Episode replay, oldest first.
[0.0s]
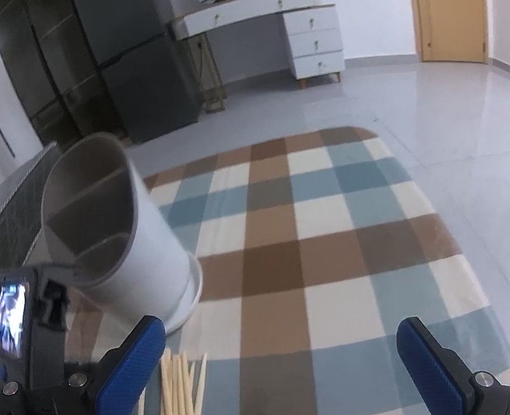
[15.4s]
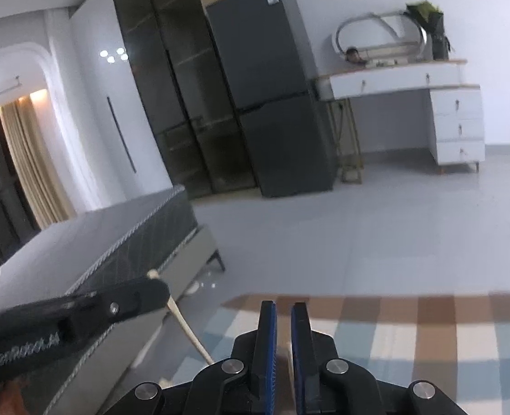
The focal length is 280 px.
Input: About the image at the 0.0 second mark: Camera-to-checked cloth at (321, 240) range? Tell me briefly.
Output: Somewhere near 29.5cm.
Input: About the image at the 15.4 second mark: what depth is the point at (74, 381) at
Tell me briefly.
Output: Looks like 55.4cm.
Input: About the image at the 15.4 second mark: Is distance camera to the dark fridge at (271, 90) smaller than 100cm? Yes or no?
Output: no
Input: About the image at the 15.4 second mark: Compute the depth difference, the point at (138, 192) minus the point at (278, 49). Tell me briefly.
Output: Around 111.3cm, I think.
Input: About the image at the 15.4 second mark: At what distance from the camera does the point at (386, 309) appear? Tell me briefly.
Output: 38.8cm or so.
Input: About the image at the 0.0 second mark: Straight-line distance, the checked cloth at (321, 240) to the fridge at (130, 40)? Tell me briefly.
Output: 173.0cm or so.
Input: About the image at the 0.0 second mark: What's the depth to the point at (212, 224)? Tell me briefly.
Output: I'd say 36.8cm.
